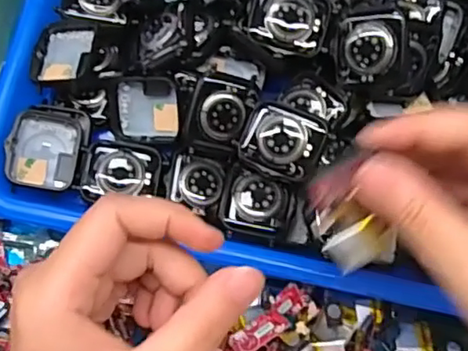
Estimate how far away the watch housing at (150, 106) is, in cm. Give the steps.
Edge pixels: (147, 77), (147, 143)
Real span ≈ 3.6 cm
Apparent span = 143 - 77 = 66 px
Focal length ≈ 590 px
Distance = focal length * real span / apparent span = 590 * 3.6 / 66 = 32.2 cm
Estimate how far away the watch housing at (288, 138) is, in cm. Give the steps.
Edge pixels: (245, 129), (320, 157)
Real span ≈ 4.1 cm
Apparent span = sqrt((320 - 245)^2 + (157 - 129)^2) = 80 px
Distance = focal length * real span / apparent span = 590 * 4.1 / 80 = 30.2 cm
